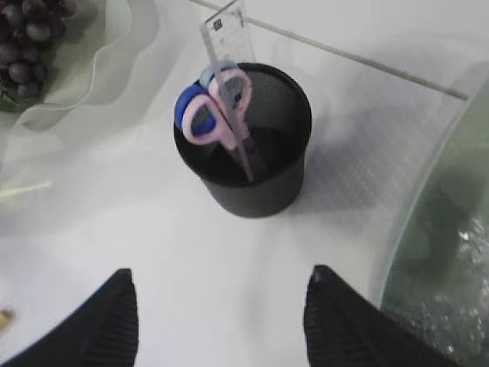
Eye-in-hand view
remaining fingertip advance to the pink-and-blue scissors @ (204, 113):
15 cm
